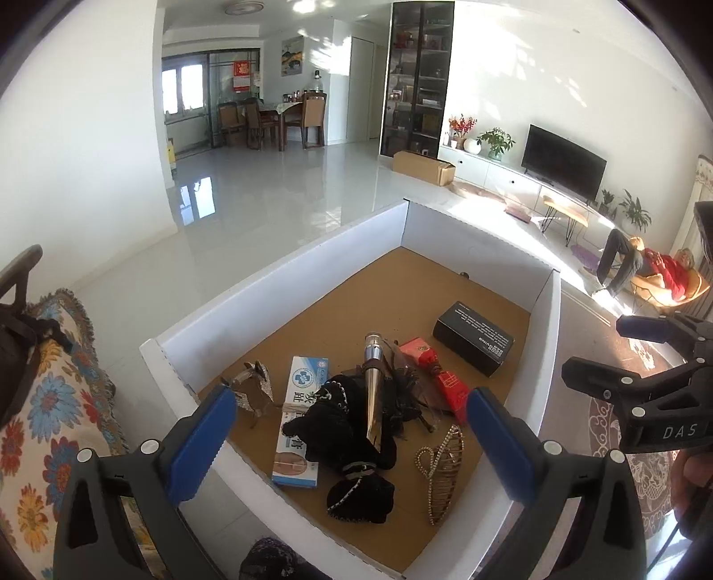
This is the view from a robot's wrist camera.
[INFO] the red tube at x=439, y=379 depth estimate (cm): 30.6
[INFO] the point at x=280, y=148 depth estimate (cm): 344.9
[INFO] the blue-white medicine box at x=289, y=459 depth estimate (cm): 22.7
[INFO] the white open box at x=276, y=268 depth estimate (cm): 30.5
